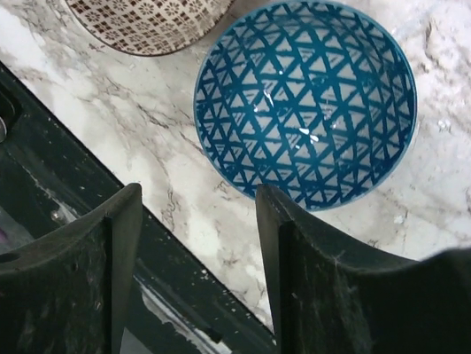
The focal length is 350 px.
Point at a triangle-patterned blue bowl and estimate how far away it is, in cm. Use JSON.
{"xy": [304, 95], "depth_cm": 22.8}
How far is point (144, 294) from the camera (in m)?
0.336
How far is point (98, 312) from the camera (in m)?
0.089
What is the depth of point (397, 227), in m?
0.249
